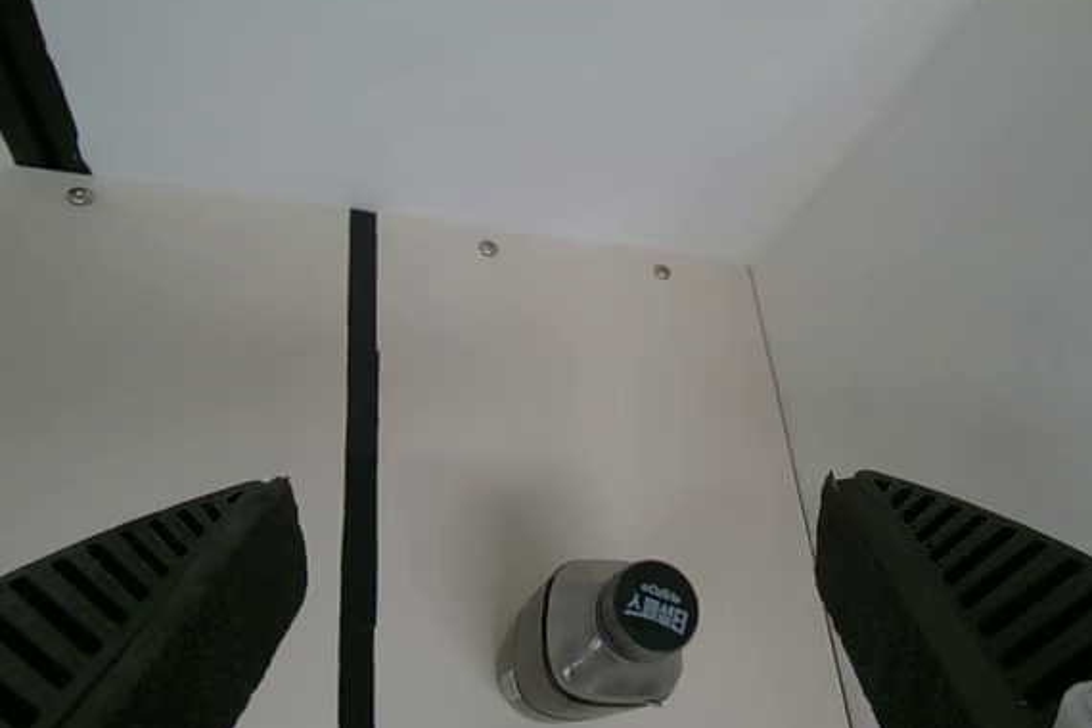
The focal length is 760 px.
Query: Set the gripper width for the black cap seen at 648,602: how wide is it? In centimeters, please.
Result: To grasp the black cap seen at 648,602, the gripper must open about 4.2 centimeters.
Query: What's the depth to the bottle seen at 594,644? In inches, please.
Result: In camera coordinates, the bottle seen at 594,644 has a depth of 12.4 inches.
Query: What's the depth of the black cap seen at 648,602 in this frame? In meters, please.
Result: The camera is separated from the black cap seen at 648,602 by 0.305 meters.
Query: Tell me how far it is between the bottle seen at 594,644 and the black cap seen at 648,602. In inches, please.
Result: The segment joining the bottle seen at 594,644 and the black cap seen at 648,602 has a length of 1.2 inches.
